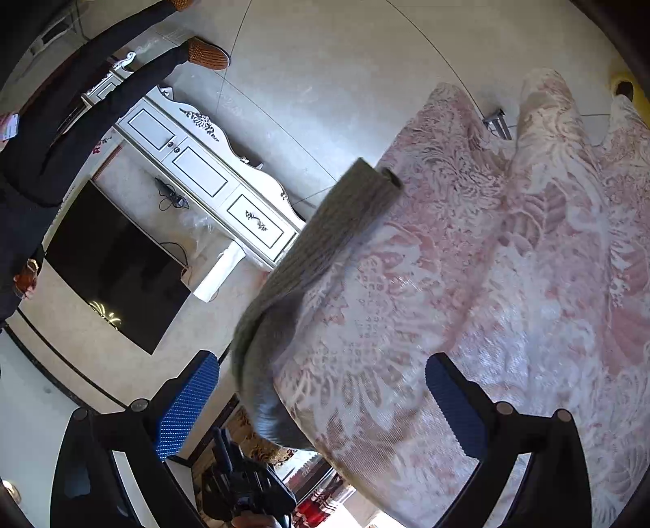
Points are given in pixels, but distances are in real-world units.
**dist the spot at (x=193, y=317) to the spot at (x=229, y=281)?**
0.40 m.

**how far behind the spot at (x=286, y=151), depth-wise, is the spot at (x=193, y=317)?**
0.56 m.

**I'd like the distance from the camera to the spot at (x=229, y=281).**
1.83 m.

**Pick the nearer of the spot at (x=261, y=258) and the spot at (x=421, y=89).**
The spot at (x=421, y=89).

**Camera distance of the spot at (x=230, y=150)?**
1.24 m.

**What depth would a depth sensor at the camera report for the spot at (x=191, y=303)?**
1.70 m.

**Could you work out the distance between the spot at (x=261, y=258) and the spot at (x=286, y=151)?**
0.61 m.

